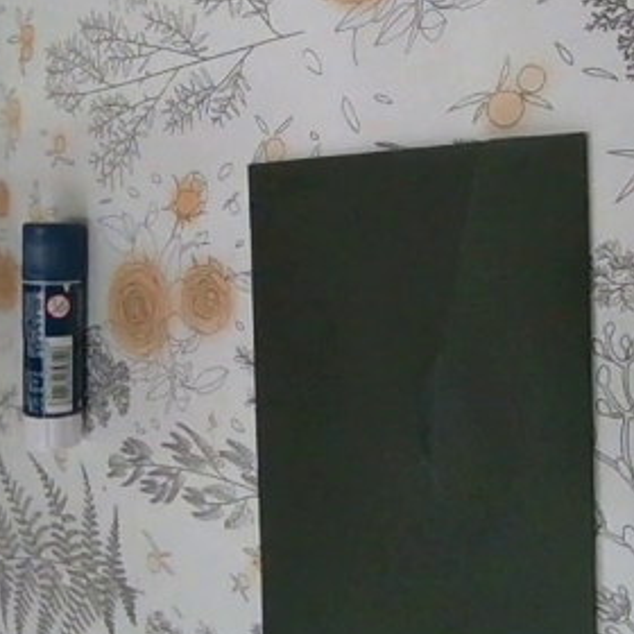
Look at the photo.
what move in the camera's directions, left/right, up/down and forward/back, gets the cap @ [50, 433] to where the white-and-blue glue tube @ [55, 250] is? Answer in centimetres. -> right 0.4cm; up 7.9cm; back 0.8cm
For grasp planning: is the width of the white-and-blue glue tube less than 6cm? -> yes
